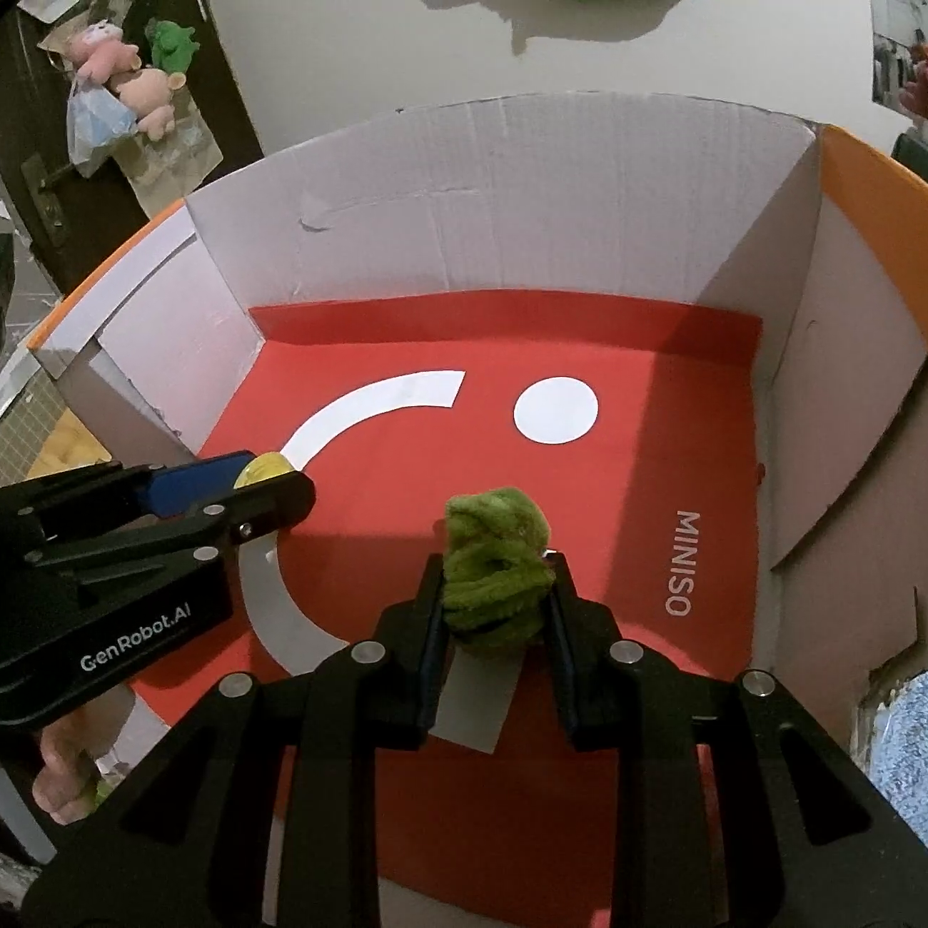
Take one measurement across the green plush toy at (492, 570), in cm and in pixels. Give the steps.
Real size ≈ 2.6 cm
Edge pixels: (443, 570), (551, 570)
Apparent size = 551 − 443 = 108 px
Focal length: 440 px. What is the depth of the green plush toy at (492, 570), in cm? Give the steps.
Distance = focal length × real size ÷ apparent size = 440 × 2.6 ÷ 108 = 10.6 cm
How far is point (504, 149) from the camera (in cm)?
13.2
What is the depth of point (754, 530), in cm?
12.6
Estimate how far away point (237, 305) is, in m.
0.228
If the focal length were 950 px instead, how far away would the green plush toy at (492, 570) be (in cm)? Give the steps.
Distance = focal length × real size ÷ apparent size = 950 × 2.6 ÷ 108 = 22.9 cm
